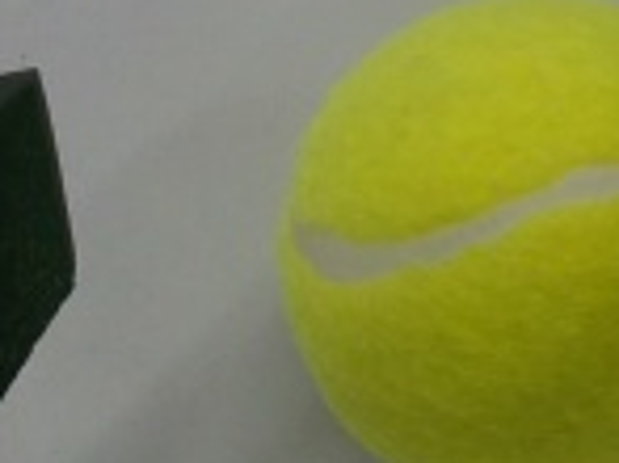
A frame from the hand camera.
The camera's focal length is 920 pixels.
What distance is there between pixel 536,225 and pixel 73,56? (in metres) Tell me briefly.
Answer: approx 0.104m
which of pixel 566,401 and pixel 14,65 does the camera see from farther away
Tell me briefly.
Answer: Looks like pixel 14,65.
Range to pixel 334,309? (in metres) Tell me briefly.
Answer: Approximately 0.102m.
